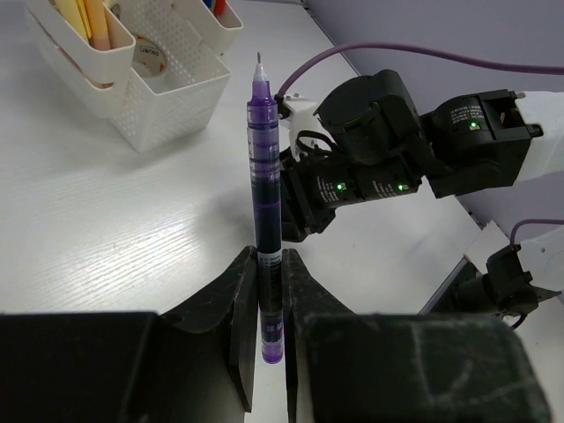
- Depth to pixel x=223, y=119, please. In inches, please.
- approx. 20.6 in
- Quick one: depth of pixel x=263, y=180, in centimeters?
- approx. 11.0 cm
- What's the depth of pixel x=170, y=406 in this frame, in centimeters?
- approx. 4.8 cm
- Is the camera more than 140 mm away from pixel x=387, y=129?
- yes
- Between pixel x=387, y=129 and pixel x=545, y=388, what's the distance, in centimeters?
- approx. 60.3 cm
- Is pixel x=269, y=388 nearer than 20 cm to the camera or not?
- no
